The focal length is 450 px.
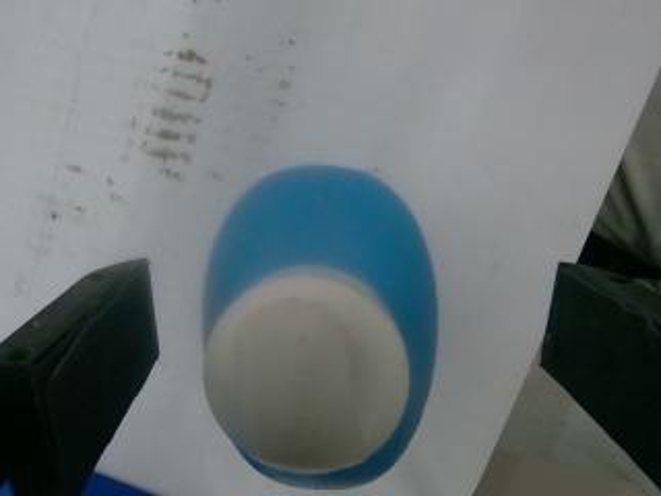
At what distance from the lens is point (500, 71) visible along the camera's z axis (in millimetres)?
244

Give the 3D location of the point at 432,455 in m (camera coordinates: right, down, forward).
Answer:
(0.061, 0.124, 0.272)

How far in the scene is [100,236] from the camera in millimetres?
261

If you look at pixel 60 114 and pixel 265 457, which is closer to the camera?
pixel 265 457

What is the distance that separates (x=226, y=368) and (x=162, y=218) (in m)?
0.211

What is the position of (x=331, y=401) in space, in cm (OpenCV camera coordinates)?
(0.0, 2.3, 6.7)

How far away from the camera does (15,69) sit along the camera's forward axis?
0.820 ft

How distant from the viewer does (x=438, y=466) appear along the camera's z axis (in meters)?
0.272

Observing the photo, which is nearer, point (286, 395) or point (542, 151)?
point (286, 395)

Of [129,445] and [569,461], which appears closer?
[129,445]

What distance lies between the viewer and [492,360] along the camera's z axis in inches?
10.36

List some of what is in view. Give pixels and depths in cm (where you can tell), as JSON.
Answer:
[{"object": "bottle", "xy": [321, 257]}, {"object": "white cap", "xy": [306, 389], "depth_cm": 6.7}]

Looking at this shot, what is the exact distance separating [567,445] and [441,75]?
0.330m

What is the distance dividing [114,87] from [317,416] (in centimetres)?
24.9

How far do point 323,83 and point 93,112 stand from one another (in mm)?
134

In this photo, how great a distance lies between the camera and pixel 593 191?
0.250 meters

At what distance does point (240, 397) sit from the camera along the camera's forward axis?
68 mm

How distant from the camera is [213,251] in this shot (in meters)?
0.256
